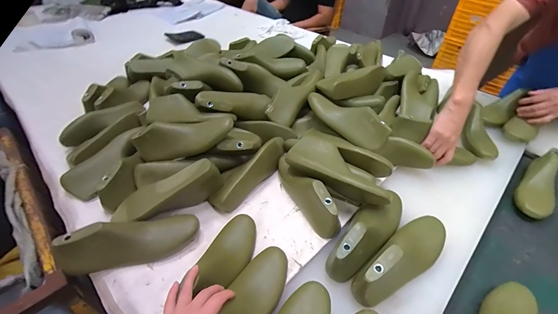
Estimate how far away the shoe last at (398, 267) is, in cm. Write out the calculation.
Edge pixels: (441, 221), (359, 303)
Actual size: about 21.7 cm
Size in pixels = sqrt((441 - 359)^2 + (303 - 221)^2) = 116 px
Focal length: about 270 px
Distance = focal length * actual size / size in pixels = 270 * 21.7 / 116 = 50.5 cm
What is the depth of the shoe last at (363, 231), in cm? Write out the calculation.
Edge pixels: (399, 196), (328, 275)
Actual size: about 21.5 cm
Size in pixels = sqrt((399 - 328)^2 + (275 - 196)^2) = 106 px
Distance = focal length * actual size / size in pixels = 270 * 21.5 / 106 = 54.8 cm
